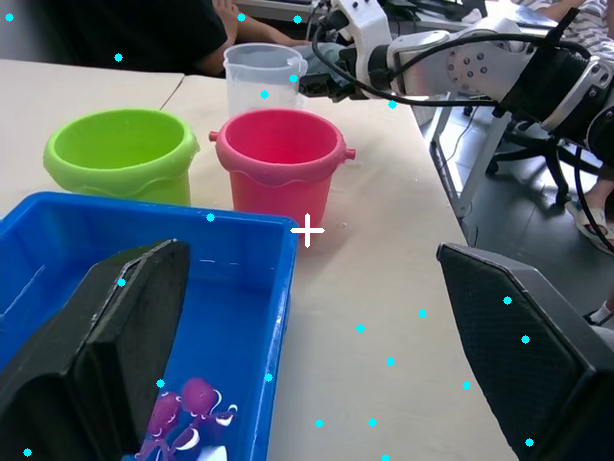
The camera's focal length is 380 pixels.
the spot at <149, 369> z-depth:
7 centimeters
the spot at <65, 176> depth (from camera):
30 centimeters
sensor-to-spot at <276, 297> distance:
23 centimeters
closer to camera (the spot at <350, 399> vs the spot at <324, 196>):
the spot at <350, 399>
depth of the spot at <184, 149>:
32 centimeters
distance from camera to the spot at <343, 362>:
28 centimeters
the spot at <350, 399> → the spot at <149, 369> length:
22 centimeters
